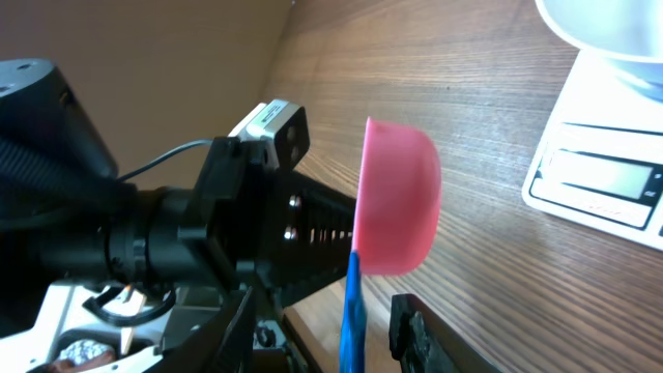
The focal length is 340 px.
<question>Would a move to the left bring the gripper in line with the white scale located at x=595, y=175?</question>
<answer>no</answer>
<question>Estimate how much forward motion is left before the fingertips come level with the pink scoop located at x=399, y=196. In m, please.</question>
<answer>0.045 metres</answer>
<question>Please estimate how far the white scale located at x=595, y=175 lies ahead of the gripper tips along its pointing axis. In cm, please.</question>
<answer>12.4 centimetres</answer>
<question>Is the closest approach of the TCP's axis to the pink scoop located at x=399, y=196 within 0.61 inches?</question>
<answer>no</answer>
